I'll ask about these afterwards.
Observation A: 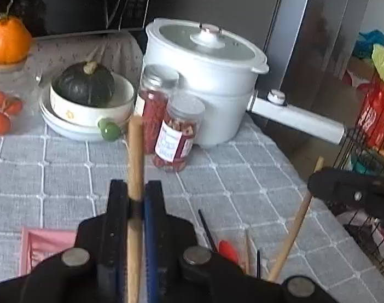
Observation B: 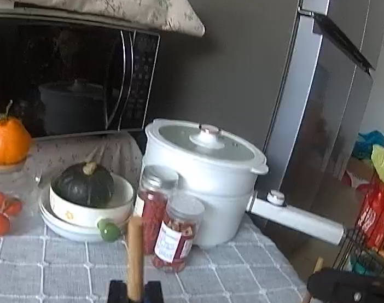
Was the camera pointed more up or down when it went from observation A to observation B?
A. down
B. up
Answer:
B
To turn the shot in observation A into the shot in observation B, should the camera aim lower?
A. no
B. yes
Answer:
A
